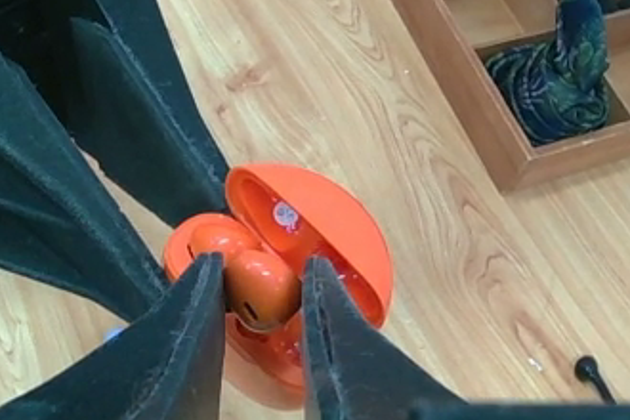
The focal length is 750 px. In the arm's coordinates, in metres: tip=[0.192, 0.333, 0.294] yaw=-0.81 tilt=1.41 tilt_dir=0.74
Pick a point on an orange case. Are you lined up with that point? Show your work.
Orange case: pixel (304, 216)
Where the gripper would land if lowered vertically: (260, 289)
Error right in the image ≈ 0.008 m
Error up in the image ≈ 0.014 m
Image right, in the arm's axes = (cos(yaw), sin(yaw)) = (cos(-0.81), sin(-0.81)) = (0.689, -0.724)
Image up, in the arm's axes = (-sin(yaw), cos(yaw)) = (0.724, 0.689)
Move = error right × image right + error up × image up = 0.008 × (0.689, -0.724) + 0.014 × (0.724, 0.689) = (0.016, 0.004) m
Target = tip + move = (0.192, 0.333) + (0.016, 0.004) = (0.208, 0.337) m
Length of the move = √(0.016² + 0.004²) = 0.016 m
Lined up (within 0.02 m)? 0.016 < 0.02, so yes
